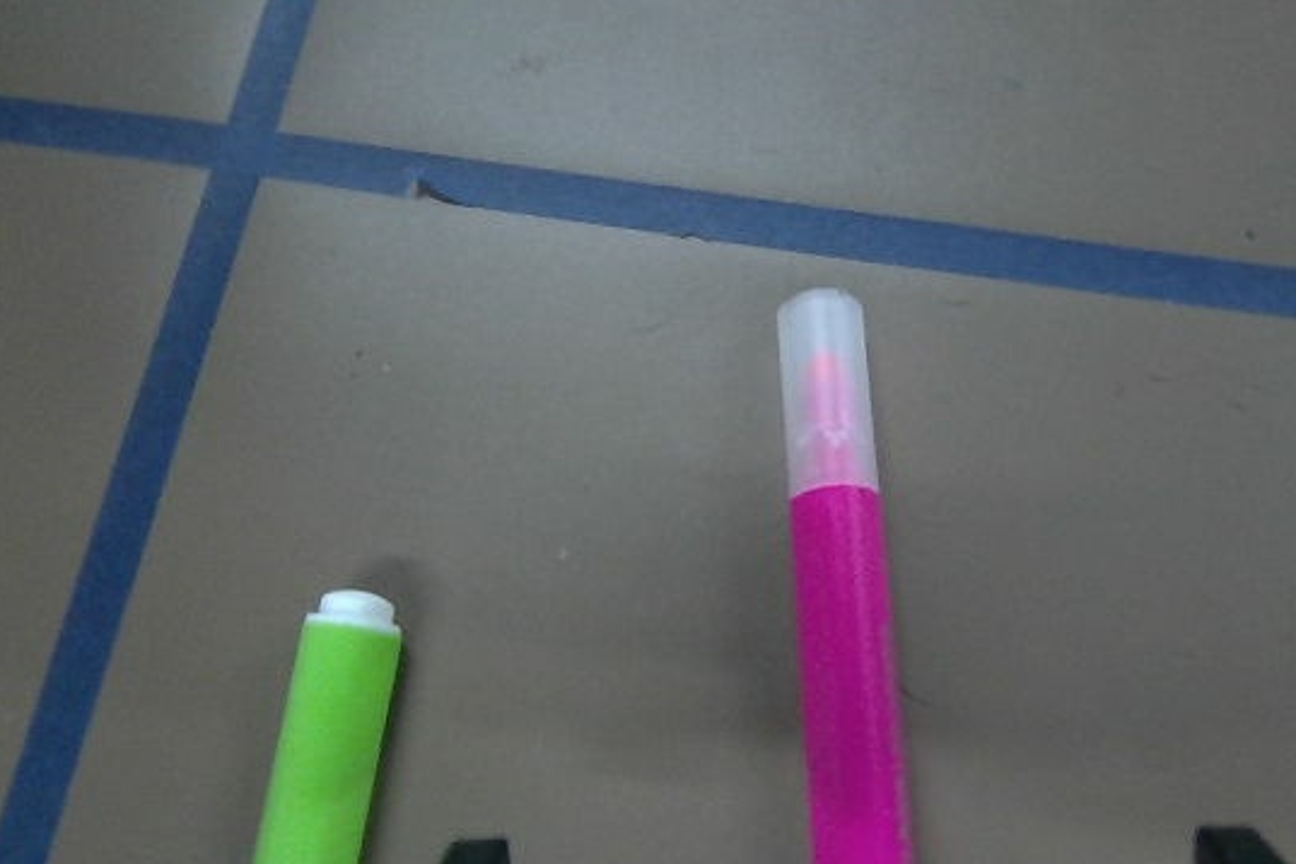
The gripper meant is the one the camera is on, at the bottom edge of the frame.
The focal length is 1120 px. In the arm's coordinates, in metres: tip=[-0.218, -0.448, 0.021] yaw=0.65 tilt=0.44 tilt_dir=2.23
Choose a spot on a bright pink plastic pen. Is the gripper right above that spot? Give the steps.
Bright pink plastic pen: at (862, 843)
Going straight down, the gripper lands at: (841, 861)
Offset right in the image ≈ 0.003 m
Offset up in the image ≈ 0.003 m
Image right, in the arm's axes = (cos(yaw), sin(yaw)) = (cos(0.65), sin(0.65)) = (0.796, 0.605)
Image up, in the arm's axes = (-sin(yaw), cos(yaw)) = (-0.605, 0.796)
Move = offset right × image right + offset up × image up = 0.003 × (0.796, 0.605) + 0.003 × (-0.605, 0.796) = (0.001, 0.004) m
Target = tip + move = (-0.218, -0.448) + (0.001, 0.004) = (-0.217, -0.444) m
Distance to move = √(0.001² + 0.004²) = 0.004 m
Lined up (within 0.02 m)? 0.004 < 0.02, so yes
